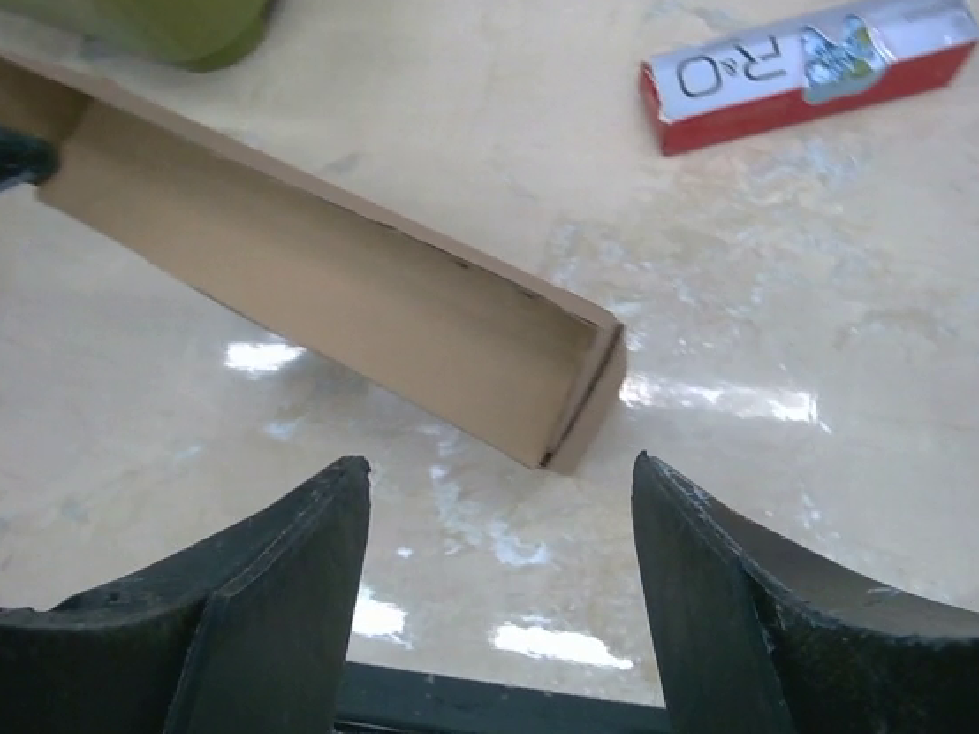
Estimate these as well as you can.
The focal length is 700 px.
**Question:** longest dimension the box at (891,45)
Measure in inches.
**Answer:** 7.4 in

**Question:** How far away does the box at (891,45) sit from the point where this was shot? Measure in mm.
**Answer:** 402 mm

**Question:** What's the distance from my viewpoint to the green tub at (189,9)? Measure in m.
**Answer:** 0.442 m

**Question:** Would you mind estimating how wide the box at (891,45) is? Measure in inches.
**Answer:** 2.4 in

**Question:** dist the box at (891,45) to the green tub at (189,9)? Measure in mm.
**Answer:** 433 mm

